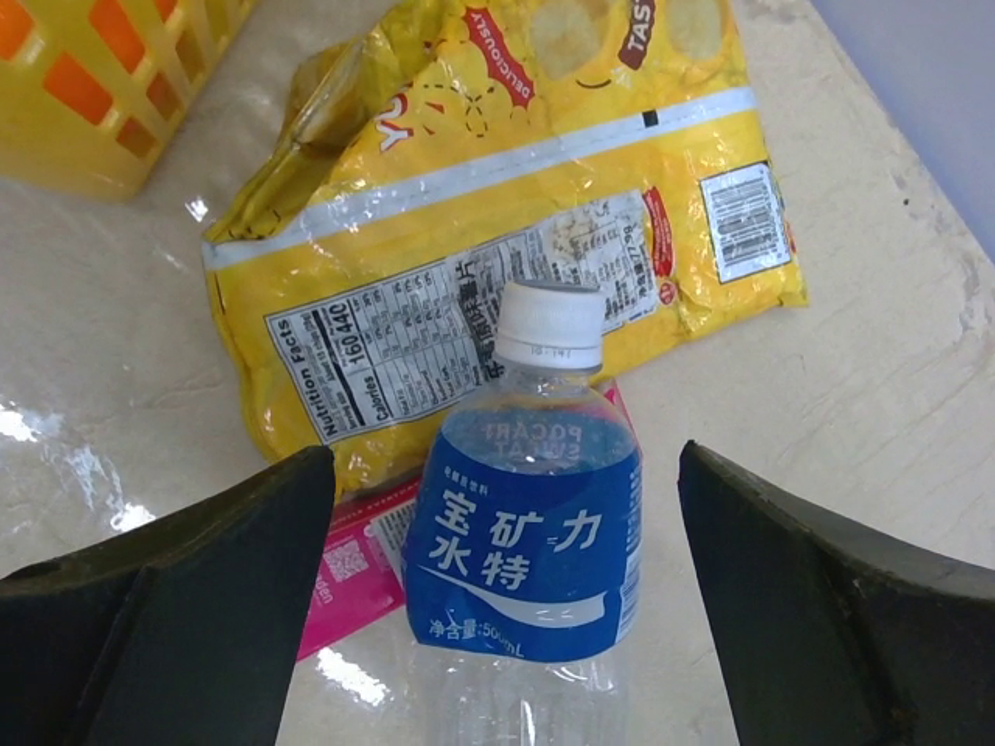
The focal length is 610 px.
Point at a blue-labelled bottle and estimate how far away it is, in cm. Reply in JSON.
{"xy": [530, 544], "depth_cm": 16.8}
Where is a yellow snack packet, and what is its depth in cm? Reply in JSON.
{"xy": [467, 187], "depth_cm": 20.3}
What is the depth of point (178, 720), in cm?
8.0
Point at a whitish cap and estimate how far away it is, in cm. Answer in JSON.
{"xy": [546, 325], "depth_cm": 16.8}
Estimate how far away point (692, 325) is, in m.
0.263
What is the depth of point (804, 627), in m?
0.085
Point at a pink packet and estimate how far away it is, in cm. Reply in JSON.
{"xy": [361, 568], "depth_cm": 20.7}
